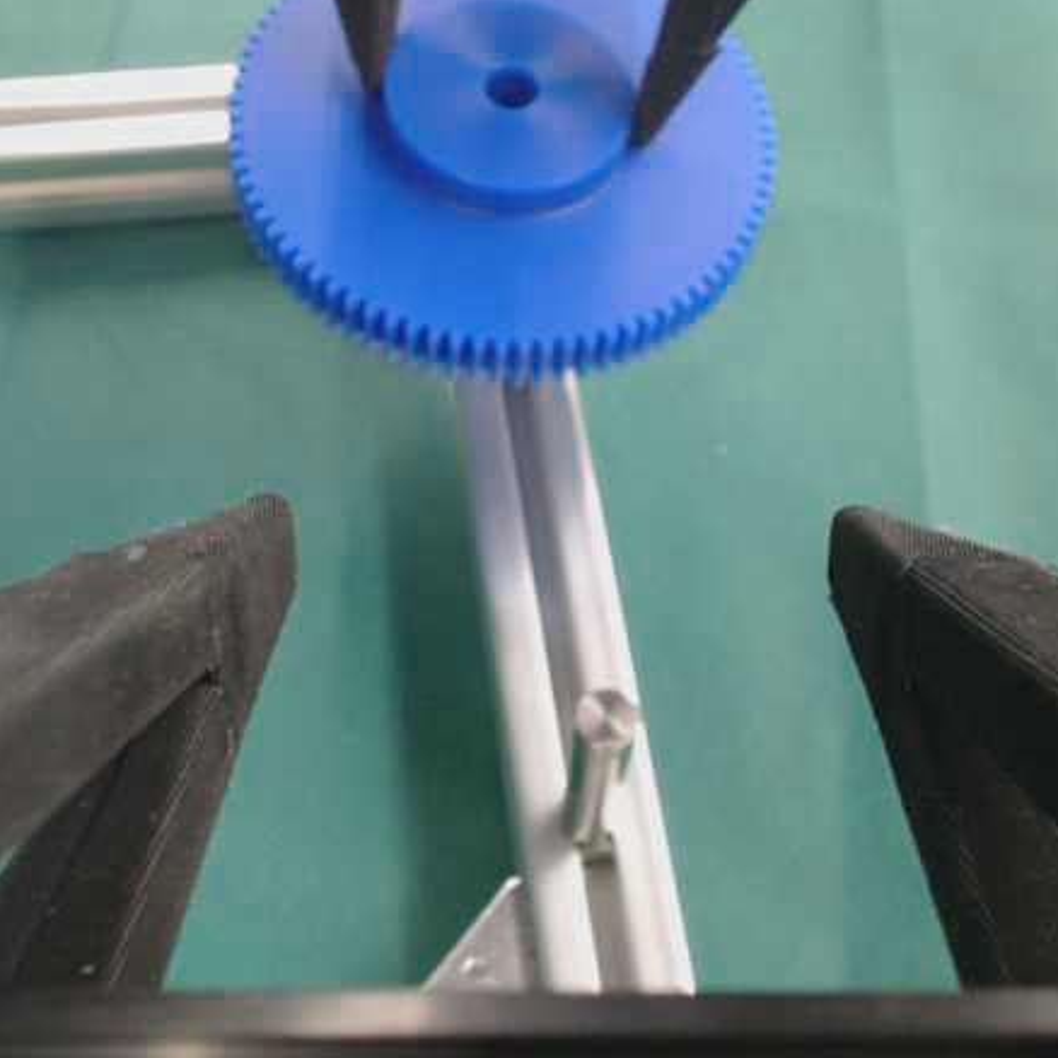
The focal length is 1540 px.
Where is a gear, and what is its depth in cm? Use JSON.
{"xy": [467, 218], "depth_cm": 25.8}
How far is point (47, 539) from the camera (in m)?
0.32
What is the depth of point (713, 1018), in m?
0.07
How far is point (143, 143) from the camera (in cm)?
35.2
